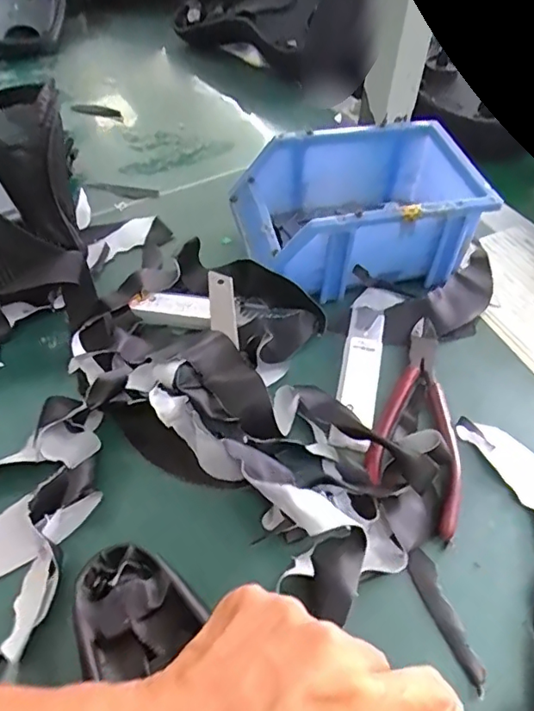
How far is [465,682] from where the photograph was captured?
26.4 cm

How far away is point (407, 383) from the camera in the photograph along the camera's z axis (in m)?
0.366

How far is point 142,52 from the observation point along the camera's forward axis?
33.29 inches

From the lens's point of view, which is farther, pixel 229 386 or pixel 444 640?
pixel 229 386

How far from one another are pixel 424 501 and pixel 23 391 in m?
0.267

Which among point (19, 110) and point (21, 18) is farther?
point (21, 18)

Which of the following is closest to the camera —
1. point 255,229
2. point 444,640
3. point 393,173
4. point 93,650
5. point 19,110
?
point 93,650

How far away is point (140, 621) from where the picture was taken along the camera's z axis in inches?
9.47

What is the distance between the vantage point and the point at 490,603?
0.287 m

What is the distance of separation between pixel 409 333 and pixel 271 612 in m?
0.245

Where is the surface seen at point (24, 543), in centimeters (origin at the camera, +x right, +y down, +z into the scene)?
(-13.1, 10.1, 29.5)

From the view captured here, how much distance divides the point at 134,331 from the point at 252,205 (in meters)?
0.137

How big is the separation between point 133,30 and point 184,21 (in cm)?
10.7

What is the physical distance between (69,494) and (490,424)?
10.34 inches

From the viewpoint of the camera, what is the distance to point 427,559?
301 millimetres

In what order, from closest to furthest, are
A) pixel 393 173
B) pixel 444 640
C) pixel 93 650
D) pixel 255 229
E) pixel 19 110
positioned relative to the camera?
pixel 93 650 < pixel 444 640 < pixel 255 229 < pixel 393 173 < pixel 19 110

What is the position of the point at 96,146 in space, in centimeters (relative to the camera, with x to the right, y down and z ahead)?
(-17.3, -21.3, 55.2)

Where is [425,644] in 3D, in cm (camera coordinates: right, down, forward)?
(8.0, 14.4, 27.5)

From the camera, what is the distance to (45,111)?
410 millimetres

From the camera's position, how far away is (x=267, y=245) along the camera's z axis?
0.403 meters

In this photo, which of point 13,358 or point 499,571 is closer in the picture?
point 499,571

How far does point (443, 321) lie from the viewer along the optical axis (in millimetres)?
404

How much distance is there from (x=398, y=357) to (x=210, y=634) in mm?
238
